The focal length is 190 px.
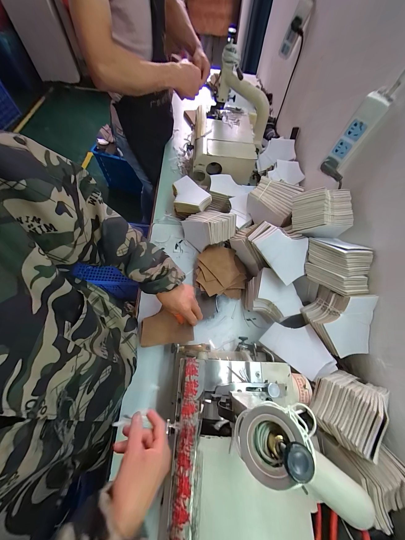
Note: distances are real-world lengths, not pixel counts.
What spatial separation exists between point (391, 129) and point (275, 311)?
0.462m

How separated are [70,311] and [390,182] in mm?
694

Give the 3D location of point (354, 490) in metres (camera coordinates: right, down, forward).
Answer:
(0.184, 0.267, 0.231)

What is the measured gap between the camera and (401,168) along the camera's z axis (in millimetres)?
409

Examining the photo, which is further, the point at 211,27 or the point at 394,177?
the point at 211,27

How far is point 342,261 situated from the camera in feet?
1.343

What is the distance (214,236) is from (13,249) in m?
0.439

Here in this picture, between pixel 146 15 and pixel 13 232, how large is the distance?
0.746m

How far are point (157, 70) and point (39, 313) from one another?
0.668 metres

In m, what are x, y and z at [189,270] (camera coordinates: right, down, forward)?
(-0.043, 0.001, 0.618)

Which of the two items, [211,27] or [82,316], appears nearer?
[82,316]

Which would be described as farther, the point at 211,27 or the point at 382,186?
the point at 211,27

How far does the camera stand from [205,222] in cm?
55.1

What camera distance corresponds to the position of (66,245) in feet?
0.911

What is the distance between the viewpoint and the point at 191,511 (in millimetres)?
285

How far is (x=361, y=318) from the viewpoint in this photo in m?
0.406

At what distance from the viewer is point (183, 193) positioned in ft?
2.086

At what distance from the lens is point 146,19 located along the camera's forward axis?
21.02 inches

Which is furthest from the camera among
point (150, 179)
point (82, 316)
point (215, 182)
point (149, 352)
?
point (150, 179)

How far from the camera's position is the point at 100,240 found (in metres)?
0.368

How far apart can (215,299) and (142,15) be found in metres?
0.814

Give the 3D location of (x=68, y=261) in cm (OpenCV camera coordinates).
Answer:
(-21.0, -1.3, 29.8)

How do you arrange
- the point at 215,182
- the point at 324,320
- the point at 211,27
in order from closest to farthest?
the point at 324,320 < the point at 215,182 < the point at 211,27
